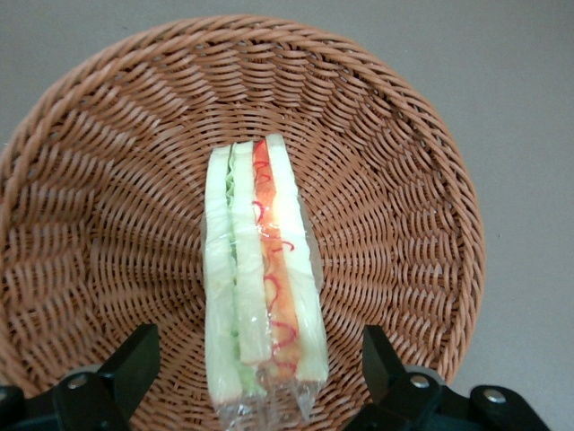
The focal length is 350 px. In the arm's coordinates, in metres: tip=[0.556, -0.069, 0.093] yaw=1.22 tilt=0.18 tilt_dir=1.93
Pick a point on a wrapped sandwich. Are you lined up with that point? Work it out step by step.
Wrapped sandwich: at (260, 287)
Going straight down, the gripper lands at: (263, 331)
Gap right in the image ≈ -0.002 m
Gap up in the image ≈ 0.024 m
Image right, in the arm's axes = (cos(yaw), sin(yaw)) = (cos(1.22), sin(1.22)) = (0.344, 0.939)
Image up, in the arm's axes = (-sin(yaw), cos(yaw)) = (-0.939, 0.344)
Move = gap right × image right + gap up × image up = -0.002 × (0.344, 0.939) + 0.024 × (-0.939, 0.344) = (-0.023, 0.006) m
Goal = tip + move = (0.556, -0.069) + (-0.023, 0.006) = (0.533, -0.063) m
Length of the move = √((-0.023)² + 0.006²) = 0.024 m
Lined up (within 0.02 m)? 0.024 ≥ 0.02, so no
